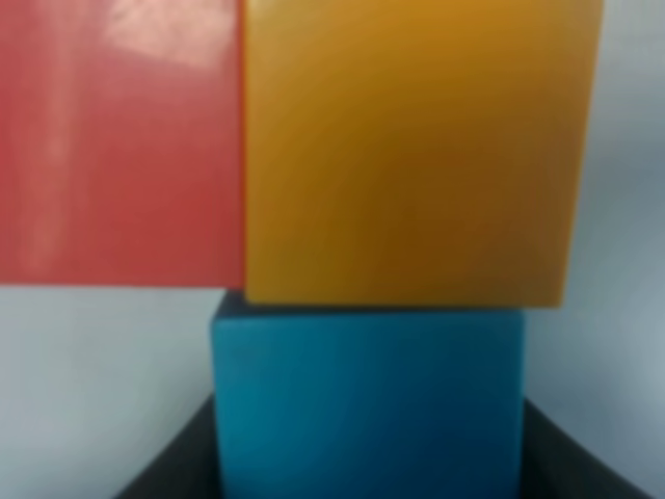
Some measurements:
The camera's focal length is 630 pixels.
Between the surface at (60, 448) and the surface at (129, 482), the one lying at greater depth is the surface at (60, 448).
From where the picture was taken, the surface at (624, 236) is about 12.4 cm away.
In camera coordinates, the surface at (556, 334) has a depth of 12.9 cm.
In the real scene, the surface at (616, 199) and the surface at (624, 236) are separated by 0.8 cm, point to point.
The surface at (616, 199) sits 12.2 cm from the camera.
The surface at (19, 455) appears at a camera distance of 13.0 cm.
In the real scene, the surface at (556, 334) and the surface at (581, 329) are separated by 0.5 cm, point to point.
